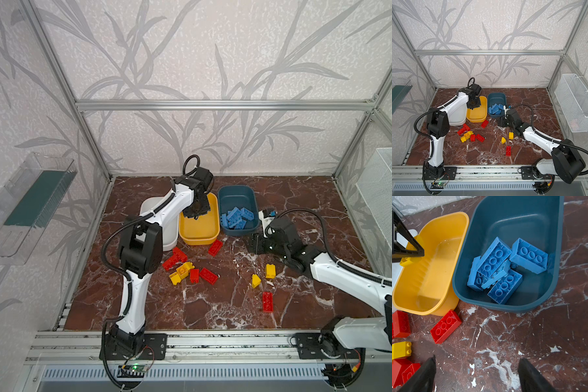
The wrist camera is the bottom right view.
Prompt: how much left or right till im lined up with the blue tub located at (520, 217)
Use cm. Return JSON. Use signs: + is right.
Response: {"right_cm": 11.1}

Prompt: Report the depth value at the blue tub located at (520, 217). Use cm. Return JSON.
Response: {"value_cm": 27.6}

